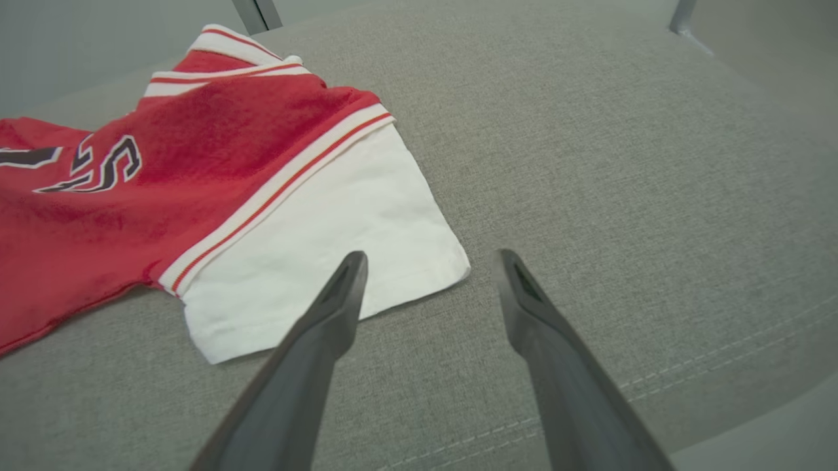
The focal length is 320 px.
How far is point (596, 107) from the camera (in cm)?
21.2
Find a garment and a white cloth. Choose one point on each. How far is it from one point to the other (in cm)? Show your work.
Garment: pixel (132, 198), depth ~ 18.0 cm
White cloth: pixel (362, 208), depth ~ 18.1 cm
Difference in the image plane ~ 13.3 cm
Depth difference = 18.1 - 18.0 = 0.1 cm
Straight-line distance = sqrt(difference in the image plane**2 + depth difference**2) = sqrt(13.3**2 + 0.1**2) = 13.3 cm
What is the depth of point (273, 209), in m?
0.187
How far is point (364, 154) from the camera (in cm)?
20.1
